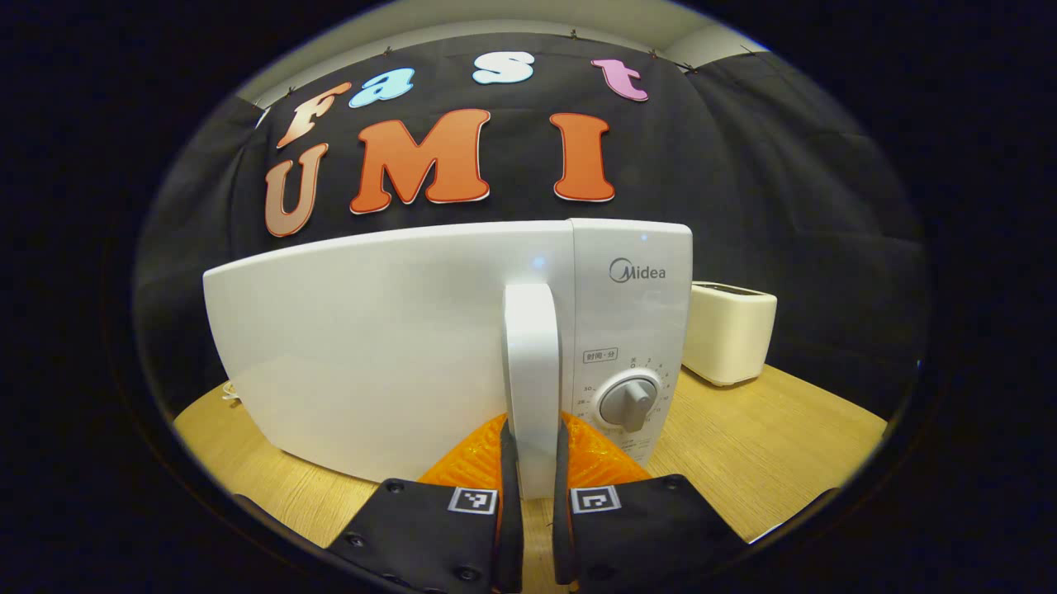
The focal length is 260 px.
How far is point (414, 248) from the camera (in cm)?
11.2
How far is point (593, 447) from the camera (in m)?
0.10
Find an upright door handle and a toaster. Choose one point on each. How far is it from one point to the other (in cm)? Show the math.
Upright door handle: pixel (531, 346), depth ≈ 9.8 cm
Toaster: pixel (730, 330), depth ≈ 28.7 cm
Gap across the image ≈ 28.5 cm
Depth gap = 28.7 - 9.8 = 18.9 cm
Total distance = √(gap across the image² + depth gap²) = √(28.5² + 18.9²) = 34.2 cm
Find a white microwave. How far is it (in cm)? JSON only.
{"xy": [372, 355], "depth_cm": 12.1}
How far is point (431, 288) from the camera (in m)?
0.12
